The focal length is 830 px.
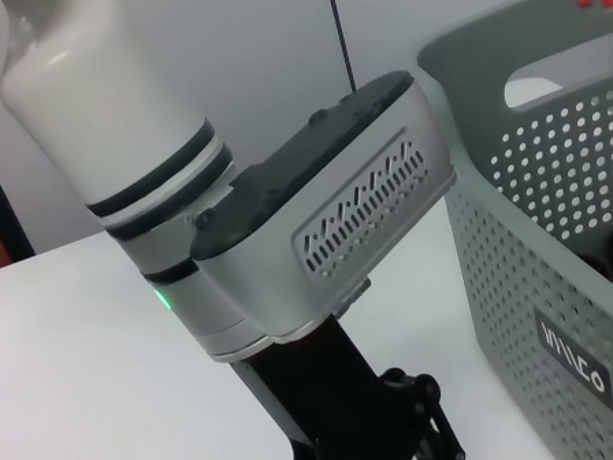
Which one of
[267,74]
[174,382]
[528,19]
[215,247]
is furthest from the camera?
[267,74]

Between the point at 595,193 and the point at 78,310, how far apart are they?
41.3 centimetres

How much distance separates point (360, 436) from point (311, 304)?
83mm

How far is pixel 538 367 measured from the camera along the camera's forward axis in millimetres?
390

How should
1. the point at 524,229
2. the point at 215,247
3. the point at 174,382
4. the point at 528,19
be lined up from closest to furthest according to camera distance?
the point at 215,247
the point at 524,229
the point at 528,19
the point at 174,382

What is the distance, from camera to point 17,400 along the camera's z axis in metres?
0.60

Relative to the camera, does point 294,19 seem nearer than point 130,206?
No

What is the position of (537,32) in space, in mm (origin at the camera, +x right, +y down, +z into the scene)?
(130, -111, 466)

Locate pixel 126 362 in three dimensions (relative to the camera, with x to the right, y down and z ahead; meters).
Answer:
(-0.130, 0.096, 0.607)

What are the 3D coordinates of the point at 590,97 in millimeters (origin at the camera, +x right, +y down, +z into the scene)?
(169, -79, 494)

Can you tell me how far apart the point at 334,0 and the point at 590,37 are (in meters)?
0.44

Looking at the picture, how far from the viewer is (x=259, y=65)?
0.89 metres

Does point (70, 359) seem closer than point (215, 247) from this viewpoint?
No

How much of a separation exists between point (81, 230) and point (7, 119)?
14.2 centimetres

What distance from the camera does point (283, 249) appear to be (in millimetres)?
266

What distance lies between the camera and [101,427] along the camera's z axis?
0.55m

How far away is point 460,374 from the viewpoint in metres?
0.50

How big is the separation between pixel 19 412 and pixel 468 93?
14.88 inches

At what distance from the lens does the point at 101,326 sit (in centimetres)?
65.6

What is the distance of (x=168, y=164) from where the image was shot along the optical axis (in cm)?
29.5

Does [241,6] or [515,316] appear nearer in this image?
[515,316]

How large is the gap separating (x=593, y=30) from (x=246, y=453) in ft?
1.04

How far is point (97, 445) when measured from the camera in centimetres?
53.8
